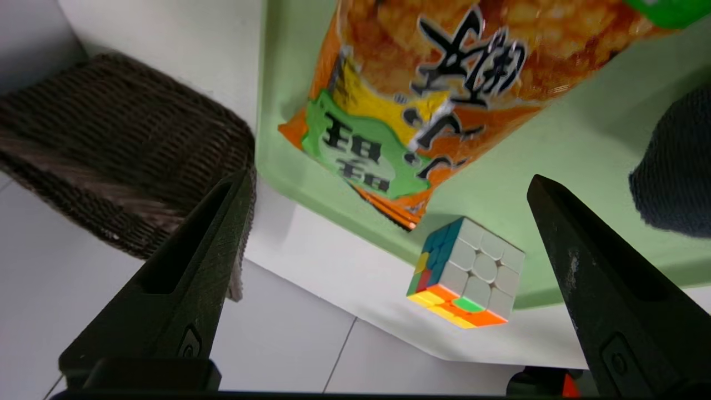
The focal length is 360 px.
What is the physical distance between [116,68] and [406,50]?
0.825 ft

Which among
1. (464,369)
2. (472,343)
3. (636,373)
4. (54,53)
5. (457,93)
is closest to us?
(636,373)

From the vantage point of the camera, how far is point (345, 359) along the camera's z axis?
27.89 inches

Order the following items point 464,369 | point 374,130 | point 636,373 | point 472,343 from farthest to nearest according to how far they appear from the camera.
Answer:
point 464,369
point 472,343
point 374,130
point 636,373

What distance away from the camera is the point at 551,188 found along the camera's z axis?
106 mm

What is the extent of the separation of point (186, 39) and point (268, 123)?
0.074m

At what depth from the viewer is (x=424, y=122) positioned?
12.7 centimetres

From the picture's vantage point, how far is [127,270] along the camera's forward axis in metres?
0.617

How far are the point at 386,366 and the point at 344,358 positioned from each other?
8.8 centimetres

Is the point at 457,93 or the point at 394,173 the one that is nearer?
the point at 457,93

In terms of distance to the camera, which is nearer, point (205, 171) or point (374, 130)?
point (374, 130)

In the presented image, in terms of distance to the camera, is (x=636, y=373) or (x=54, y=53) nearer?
(x=636, y=373)

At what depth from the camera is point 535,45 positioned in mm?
93

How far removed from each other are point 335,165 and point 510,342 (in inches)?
15.56

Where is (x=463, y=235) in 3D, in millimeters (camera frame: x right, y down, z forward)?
(74, 23, 254)

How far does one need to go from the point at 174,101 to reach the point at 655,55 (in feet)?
0.896

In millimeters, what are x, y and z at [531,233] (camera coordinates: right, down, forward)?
(116, 21, 241)

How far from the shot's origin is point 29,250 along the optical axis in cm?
58.3

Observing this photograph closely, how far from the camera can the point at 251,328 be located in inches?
26.81

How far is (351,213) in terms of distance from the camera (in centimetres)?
33.6

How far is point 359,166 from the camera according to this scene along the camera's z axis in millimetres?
174

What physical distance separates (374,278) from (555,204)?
0.390 m

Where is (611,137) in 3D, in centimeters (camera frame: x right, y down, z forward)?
(11.1, -2.9, 15.7)
